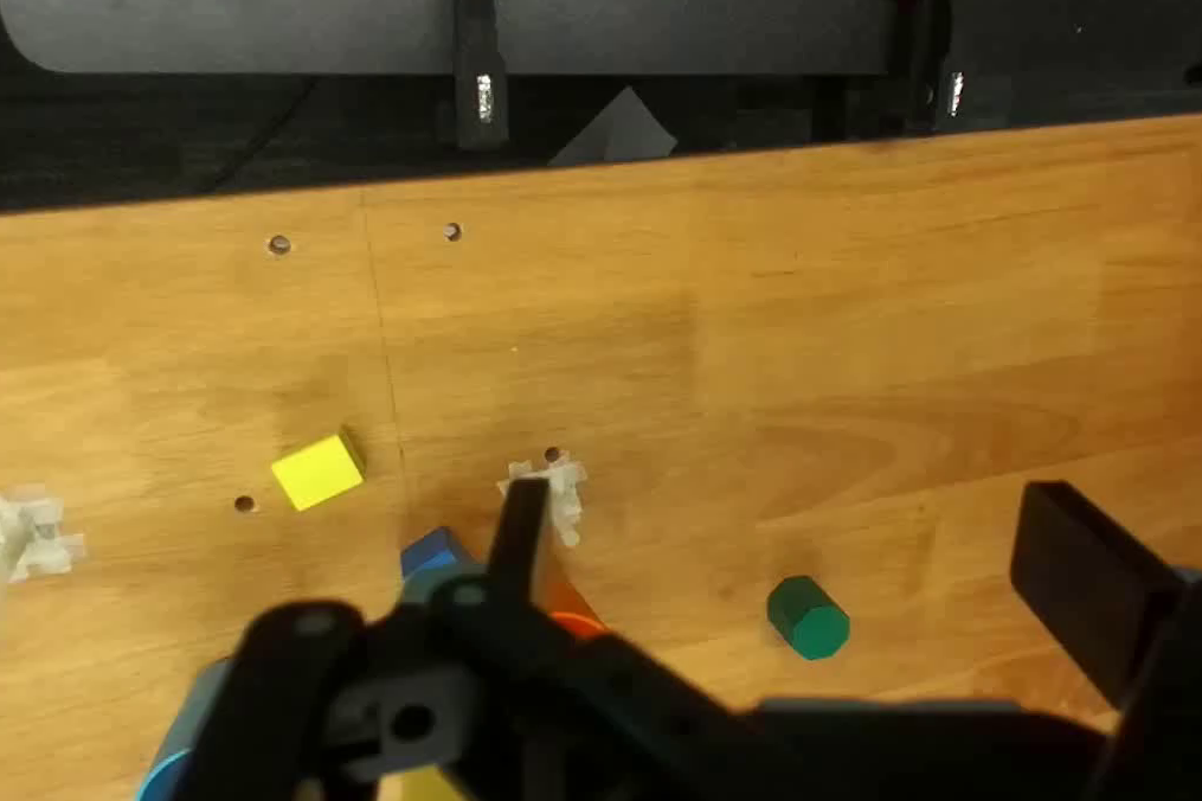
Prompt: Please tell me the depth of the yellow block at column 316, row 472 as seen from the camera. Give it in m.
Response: Approximately 0.416m

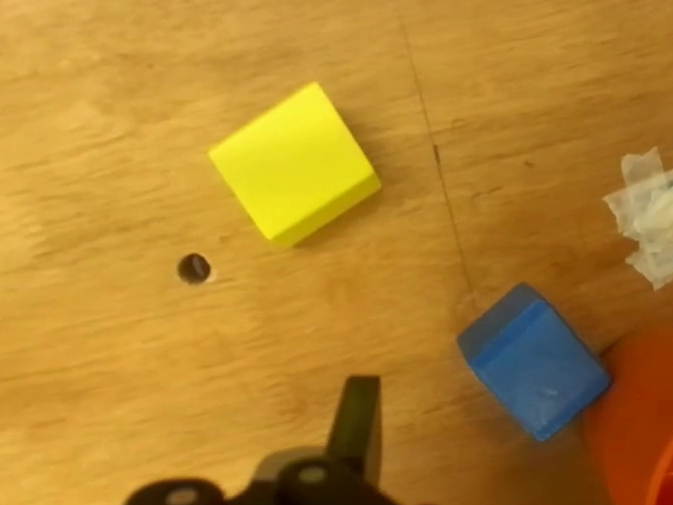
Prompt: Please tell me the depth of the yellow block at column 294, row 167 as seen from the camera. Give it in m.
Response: Approximately 0.190m

